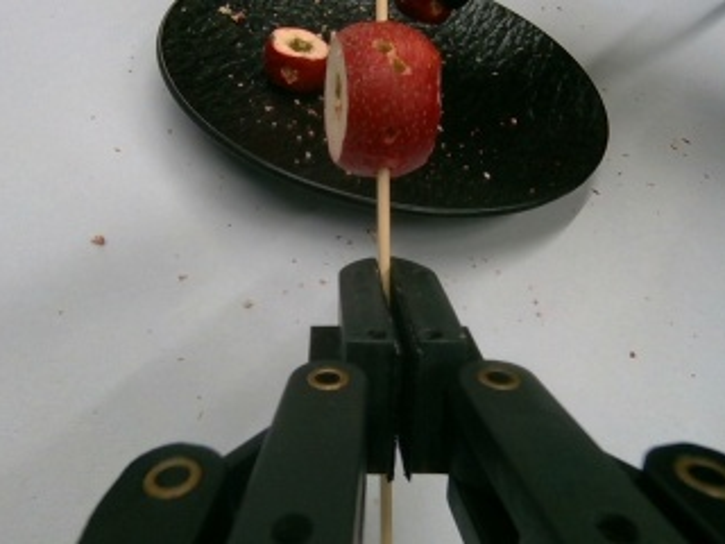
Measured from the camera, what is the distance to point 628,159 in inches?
10.16

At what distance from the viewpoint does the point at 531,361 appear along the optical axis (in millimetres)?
168

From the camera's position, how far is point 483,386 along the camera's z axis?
69mm

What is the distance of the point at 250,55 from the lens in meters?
0.229

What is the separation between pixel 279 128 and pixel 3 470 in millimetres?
145

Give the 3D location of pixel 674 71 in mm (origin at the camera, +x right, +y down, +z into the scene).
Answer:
(206, -133, 337)

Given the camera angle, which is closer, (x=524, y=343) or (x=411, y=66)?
(x=411, y=66)

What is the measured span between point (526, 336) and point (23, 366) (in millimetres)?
157

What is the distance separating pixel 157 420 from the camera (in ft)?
0.427

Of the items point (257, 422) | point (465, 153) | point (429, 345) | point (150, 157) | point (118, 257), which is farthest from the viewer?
point (465, 153)

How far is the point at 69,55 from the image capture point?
221 mm

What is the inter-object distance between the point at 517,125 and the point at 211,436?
0.627ft

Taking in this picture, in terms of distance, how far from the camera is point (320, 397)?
6.7cm

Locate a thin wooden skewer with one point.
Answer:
(384, 221)

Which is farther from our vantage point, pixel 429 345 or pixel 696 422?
pixel 696 422

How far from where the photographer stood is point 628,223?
0.739ft

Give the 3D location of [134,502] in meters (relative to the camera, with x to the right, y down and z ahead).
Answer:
(-0.025, 0.025, 0.052)

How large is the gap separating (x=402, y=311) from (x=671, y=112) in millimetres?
294
